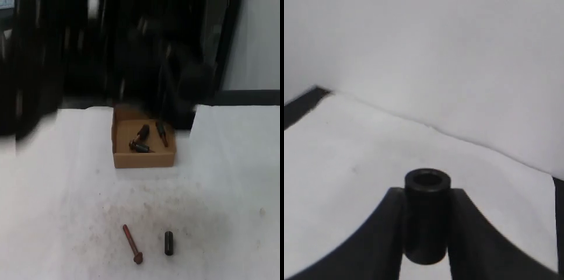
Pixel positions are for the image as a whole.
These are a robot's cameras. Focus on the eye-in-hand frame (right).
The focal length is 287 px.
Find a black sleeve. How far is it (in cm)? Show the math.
Pixel: (427, 234)
Endpoints: (428, 169), (428, 264)
Size in the image = 264 - 169 = 95 px
Real size ≈ 3.6 cm
Depth = focal length × real size / size in the image = 287 × 3.6 / 95 = 10.9 cm
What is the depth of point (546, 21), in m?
0.493
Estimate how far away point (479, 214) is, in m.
0.094
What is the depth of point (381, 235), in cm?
8.0
